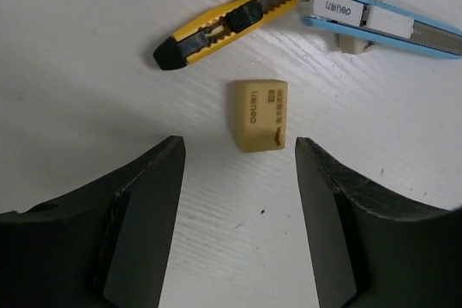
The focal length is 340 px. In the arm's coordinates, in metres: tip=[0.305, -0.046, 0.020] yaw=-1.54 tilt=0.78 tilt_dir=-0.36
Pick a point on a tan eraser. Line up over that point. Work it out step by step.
Tan eraser: pixel (261, 99)
Going straight down, the gripper lands at: (230, 136)
Gap right in the picture ~ 0.013 m
Gap up in the picture ~ 0.018 m
Picture right, in the arm's axes = (cos(yaw), sin(yaw)) = (cos(-1.54), sin(-1.54)) = (0.031, -1.000)
Picture up, in the arm's axes = (-sin(yaw), cos(yaw)) = (1.000, 0.031)
Move = gap right * picture right + gap up * picture up = 0.013 * (0.031, -1.000) + 0.018 * (1.000, 0.031) = (0.018, -0.012) m
Goal = tip + move = (0.305, -0.046) + (0.018, -0.012) = (0.323, -0.058) m
Distance to move = sqrt(0.018**2 + (-0.012)**2) = 0.022 m
Lined up before moving (within 0.02 m)? 0.022 >= 0.02, so no
